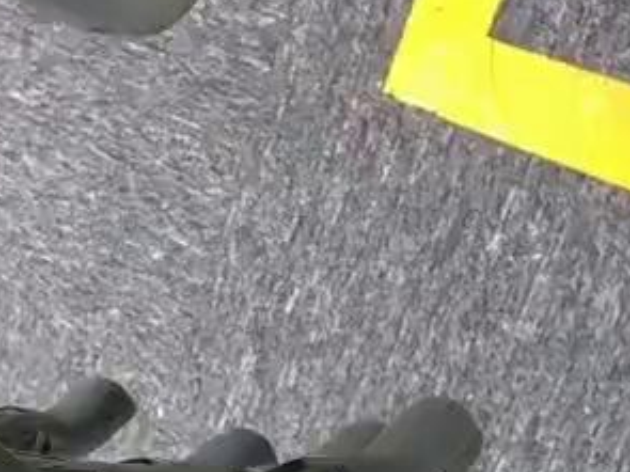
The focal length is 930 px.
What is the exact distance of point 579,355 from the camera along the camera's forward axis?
0.60m

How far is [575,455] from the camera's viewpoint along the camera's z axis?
605mm

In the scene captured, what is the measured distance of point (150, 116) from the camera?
2.488 ft

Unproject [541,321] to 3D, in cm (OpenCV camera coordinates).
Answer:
(14.4, 5.6, 61.2)

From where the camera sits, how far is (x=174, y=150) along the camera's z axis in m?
0.75

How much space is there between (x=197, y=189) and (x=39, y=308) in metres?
0.21

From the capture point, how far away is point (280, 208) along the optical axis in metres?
0.70

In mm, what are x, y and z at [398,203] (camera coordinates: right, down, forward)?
(56, -22, 657)

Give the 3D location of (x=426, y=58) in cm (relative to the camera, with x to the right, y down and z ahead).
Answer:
(7.3, -12.0, 64.1)

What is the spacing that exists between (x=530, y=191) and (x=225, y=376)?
282mm

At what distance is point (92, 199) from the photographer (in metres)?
0.79

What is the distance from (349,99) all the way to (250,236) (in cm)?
13.1

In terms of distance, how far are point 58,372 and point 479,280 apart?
0.41 m

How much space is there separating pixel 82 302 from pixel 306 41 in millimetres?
308

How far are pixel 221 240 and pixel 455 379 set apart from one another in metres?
0.21

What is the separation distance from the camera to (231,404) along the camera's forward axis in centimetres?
73.5

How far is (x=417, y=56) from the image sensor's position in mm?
644

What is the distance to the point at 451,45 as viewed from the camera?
63.1 cm
